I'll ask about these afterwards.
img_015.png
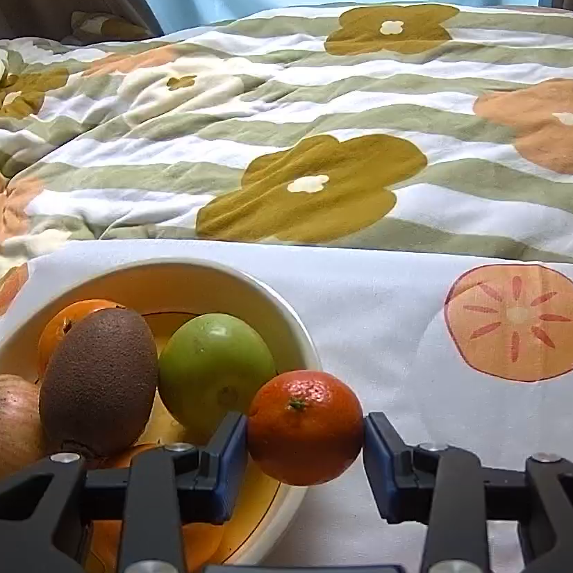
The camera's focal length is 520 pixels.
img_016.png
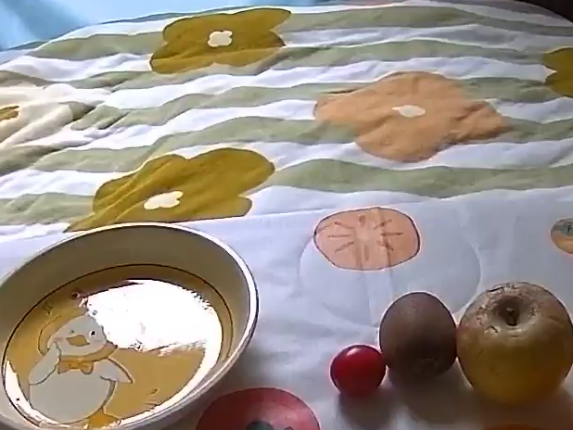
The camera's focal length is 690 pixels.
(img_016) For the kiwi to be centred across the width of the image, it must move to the left.
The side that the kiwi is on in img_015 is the left.
